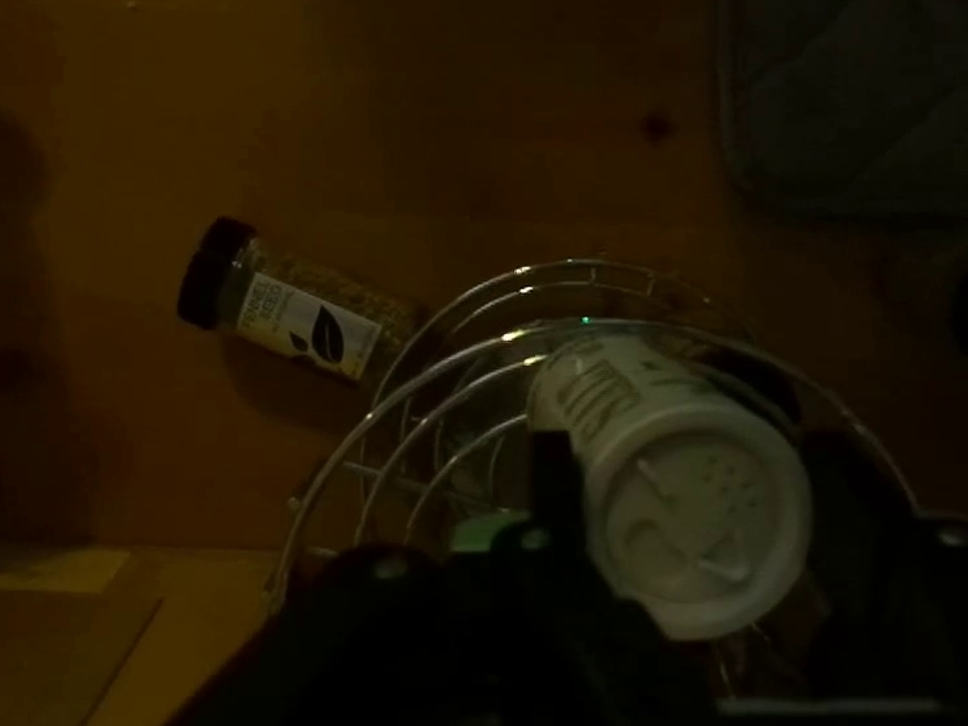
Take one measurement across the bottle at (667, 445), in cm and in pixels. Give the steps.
True size ~ 6.2 cm
Edge pixels: (619, 336), (748, 626)
Size in the image = sqrt((748 - 619)**2 + (626 - 336)**2) = 317 px
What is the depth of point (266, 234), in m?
0.403
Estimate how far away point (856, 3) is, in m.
0.370
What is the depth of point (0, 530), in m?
0.439
